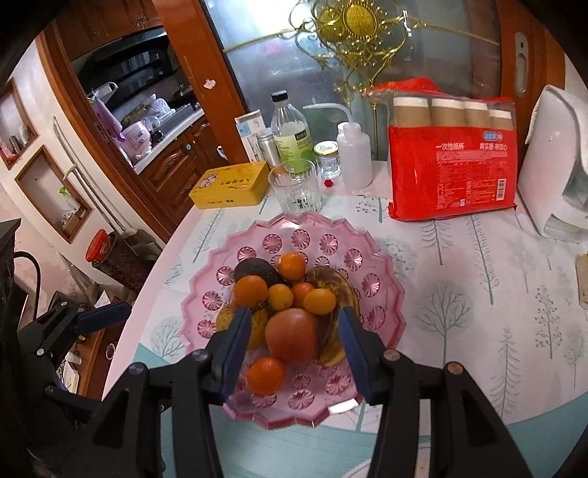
**How much more depth does the surface at (293, 60) have than the surface at (441, 96)?**
134 mm

**How far away does the surface at (292, 177) sit from the point where this was shot?**
452 mm

**The surface at (293, 219) to the surface at (380, 325), how far?**
189 mm

**Estimate the depth separation of the surface at (293, 219) relative to the surface at (443, 360).**
109 mm

**The surface at (380, 325) is how far from the camera?**
222 mm

